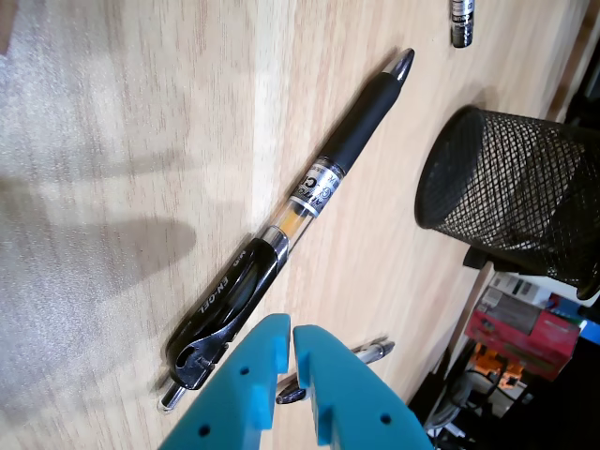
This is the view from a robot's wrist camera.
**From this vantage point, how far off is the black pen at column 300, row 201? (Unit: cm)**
15.5 centimetres

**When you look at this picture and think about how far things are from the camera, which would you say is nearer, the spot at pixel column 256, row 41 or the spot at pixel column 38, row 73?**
the spot at pixel column 38, row 73

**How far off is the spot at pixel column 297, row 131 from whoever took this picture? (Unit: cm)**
14.7 centimetres

